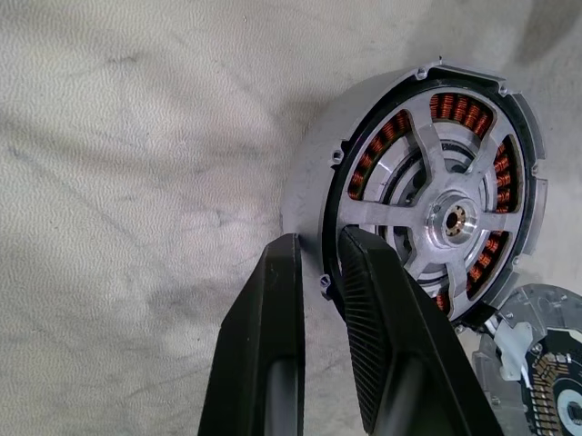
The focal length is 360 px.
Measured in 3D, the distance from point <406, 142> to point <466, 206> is 1.2 in.
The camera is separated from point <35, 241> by 4.1 in.
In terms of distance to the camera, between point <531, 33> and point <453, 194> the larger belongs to point <531, 33>.
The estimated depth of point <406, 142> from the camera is 4.4 in.
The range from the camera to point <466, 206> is 4.6 in.
